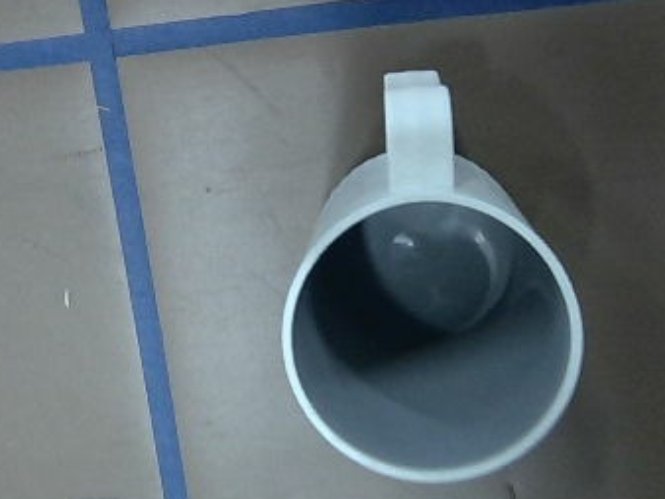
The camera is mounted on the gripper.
<question>Compare the spot at pixel (410, 250) with the spot at pixel (427, 427): which one is closer to the camera?</question>
<answer>the spot at pixel (427, 427)</answer>
<question>Let me know the depth of the spot at pixel (603, 130).</question>
<answer>327 mm</answer>
<question>what is distance of the spot at pixel (337, 277) to the camera</question>
<answer>347 mm</answer>
